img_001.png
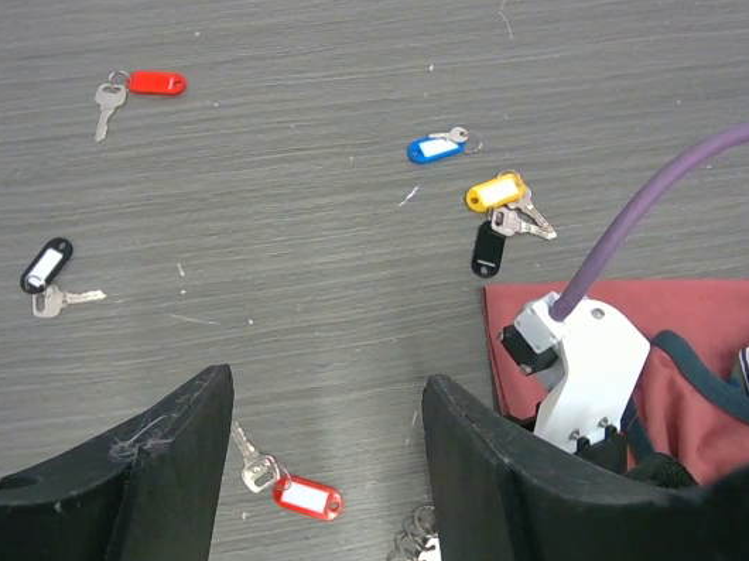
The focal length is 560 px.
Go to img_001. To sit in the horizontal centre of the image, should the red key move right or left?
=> Right.
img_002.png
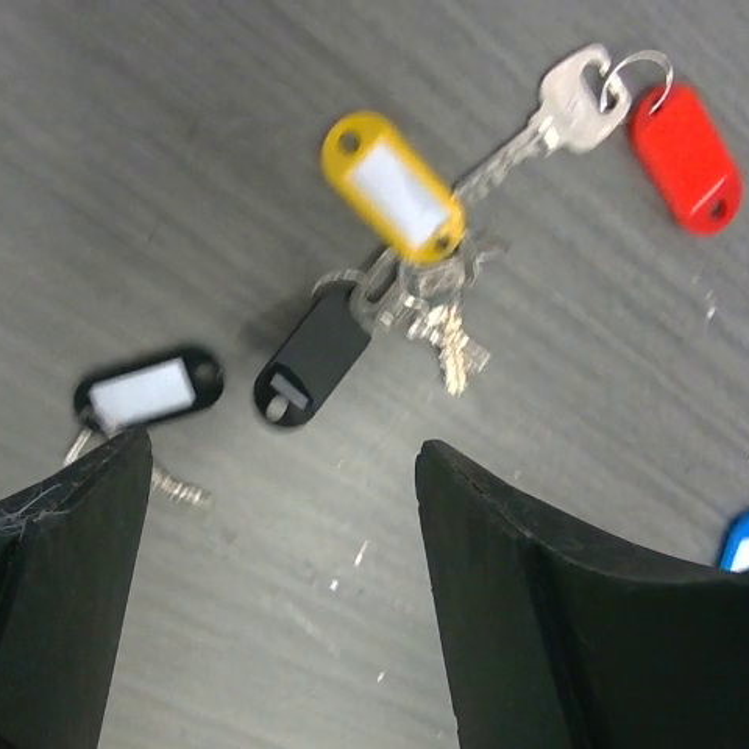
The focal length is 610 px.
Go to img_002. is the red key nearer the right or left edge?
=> Right.
